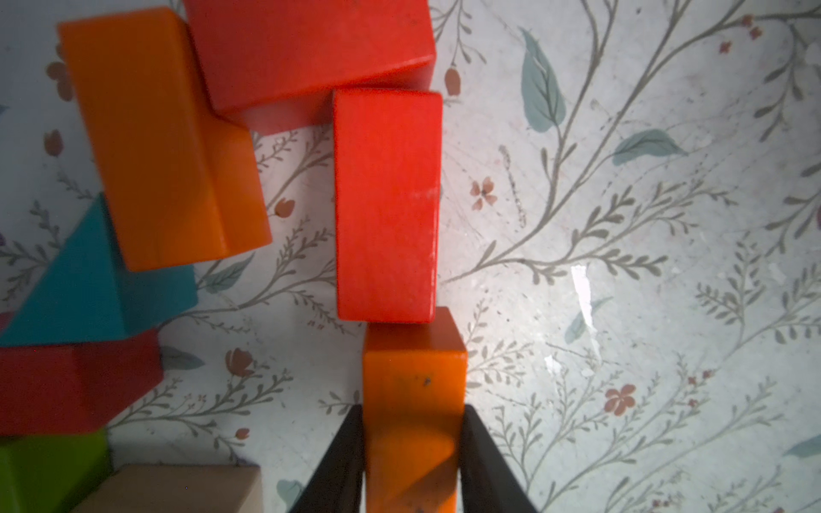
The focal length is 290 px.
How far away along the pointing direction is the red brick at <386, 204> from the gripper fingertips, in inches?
0.5 in
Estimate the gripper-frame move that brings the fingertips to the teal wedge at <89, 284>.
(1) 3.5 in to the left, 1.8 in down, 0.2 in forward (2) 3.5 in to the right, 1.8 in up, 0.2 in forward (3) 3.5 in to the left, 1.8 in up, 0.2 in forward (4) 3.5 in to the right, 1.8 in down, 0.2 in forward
3
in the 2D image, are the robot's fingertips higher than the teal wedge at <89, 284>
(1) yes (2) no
2
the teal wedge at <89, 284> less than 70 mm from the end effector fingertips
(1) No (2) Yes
1
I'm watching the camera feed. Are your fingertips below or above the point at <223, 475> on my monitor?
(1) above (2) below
1
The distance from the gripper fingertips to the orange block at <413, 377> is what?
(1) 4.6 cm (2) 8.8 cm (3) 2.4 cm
3
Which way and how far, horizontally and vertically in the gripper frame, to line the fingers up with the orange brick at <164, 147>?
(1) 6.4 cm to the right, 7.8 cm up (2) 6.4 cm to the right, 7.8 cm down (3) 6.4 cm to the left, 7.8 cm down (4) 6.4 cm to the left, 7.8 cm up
4
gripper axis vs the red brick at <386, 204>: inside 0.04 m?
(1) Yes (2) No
2
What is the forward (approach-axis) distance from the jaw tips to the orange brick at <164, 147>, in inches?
0.6 in
